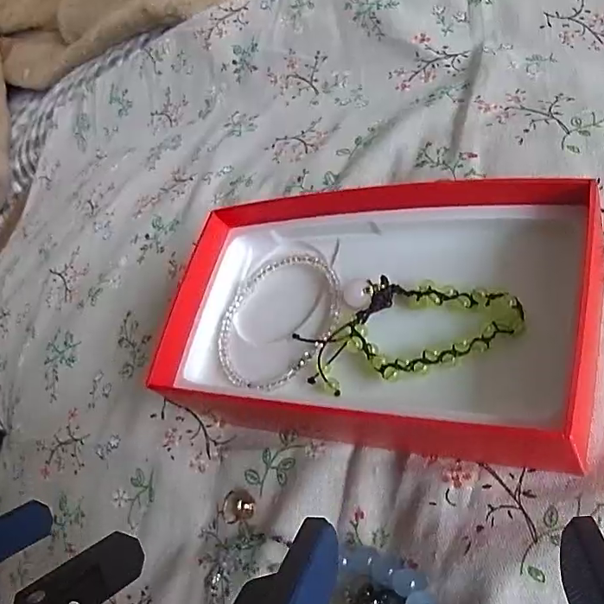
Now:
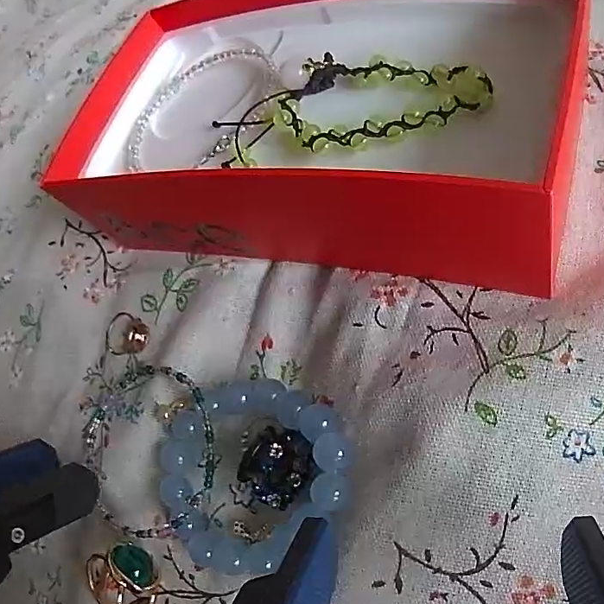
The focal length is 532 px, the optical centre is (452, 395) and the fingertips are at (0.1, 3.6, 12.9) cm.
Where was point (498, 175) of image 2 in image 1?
[533, 418]
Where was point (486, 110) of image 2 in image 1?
[519, 333]
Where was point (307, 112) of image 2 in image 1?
[373, 334]
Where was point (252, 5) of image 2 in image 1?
[308, 212]
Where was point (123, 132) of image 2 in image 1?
[210, 330]
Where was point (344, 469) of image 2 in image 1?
out of view
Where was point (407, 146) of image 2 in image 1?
[460, 369]
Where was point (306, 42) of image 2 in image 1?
[361, 254]
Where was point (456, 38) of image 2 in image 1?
[488, 254]
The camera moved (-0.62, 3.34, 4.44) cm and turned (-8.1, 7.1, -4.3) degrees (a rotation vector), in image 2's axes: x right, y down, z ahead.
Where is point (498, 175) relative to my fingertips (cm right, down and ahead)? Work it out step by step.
Match in image 1: (533, 418)
Lens distortion: too large to triangulate
Depth by eye ~ 12.4 cm
Right of the camera ~ 1.1 cm
Down from the camera ~ -5.5 cm
Offset = (right, down, depth) - fingertips = (1.1, -5.5, 12.4) - (0.1, 3.6, 12.9) = (1.0, -9.1, -0.5) cm
Between the fingers? no
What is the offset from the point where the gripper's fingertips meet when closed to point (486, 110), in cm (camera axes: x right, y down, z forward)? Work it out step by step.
Match in image 1: (519, 333)
Lens distortion: too large to triangulate
Depth by eye ~ 13.0 cm
Right of the camera ~ 0.9 cm
Down from the camera ~ -7.8 cm
Offset = (right, down, depth) - fingertips = (0.9, -7.8, 13.0) - (0.1, 3.6, 12.9) = (0.8, -11.4, 0.1) cm
Between the fingers? no
